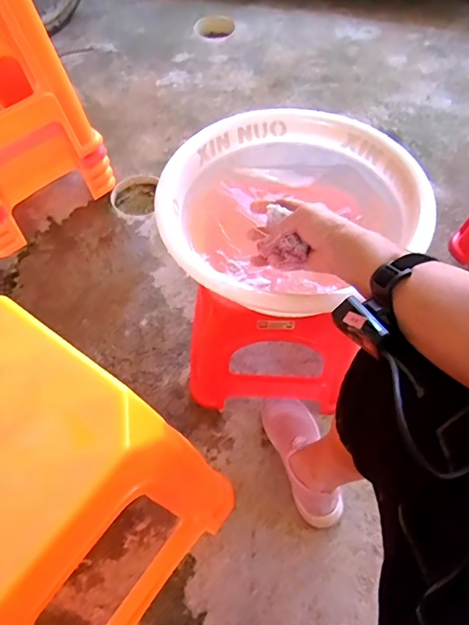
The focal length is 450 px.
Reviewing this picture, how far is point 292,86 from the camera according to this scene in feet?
4.99

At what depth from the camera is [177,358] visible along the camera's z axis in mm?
997

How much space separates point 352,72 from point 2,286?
1.30 m

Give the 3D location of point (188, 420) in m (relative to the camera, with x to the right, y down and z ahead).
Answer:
(-0.094, 0.219, 0.918)

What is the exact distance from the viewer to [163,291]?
1093mm

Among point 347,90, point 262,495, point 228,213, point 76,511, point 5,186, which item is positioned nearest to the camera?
point 76,511

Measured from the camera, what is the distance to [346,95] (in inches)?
58.09

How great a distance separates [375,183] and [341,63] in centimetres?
106.0

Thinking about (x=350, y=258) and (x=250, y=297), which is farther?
(x=250, y=297)

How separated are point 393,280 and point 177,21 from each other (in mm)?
1691

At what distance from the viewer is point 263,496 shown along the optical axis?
83.6 cm

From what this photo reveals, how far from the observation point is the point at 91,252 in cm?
114.9

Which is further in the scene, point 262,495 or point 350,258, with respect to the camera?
point 262,495

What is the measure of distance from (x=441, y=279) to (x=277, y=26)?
165.3 cm

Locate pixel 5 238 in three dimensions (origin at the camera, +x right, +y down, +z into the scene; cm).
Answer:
(-56.4, -18.1, 111.6)

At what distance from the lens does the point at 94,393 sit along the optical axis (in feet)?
1.45

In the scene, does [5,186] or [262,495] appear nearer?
[262,495]

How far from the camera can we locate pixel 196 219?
699 mm

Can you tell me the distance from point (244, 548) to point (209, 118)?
1198 millimetres

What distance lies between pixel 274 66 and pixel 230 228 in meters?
1.12

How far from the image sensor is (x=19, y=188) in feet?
3.47

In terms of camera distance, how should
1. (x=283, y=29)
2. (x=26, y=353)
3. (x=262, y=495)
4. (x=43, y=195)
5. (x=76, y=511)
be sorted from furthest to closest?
(x=283, y=29) > (x=43, y=195) > (x=262, y=495) > (x=26, y=353) > (x=76, y=511)

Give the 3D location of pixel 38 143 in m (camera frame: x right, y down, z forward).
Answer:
(-0.443, -0.381, 1.024)
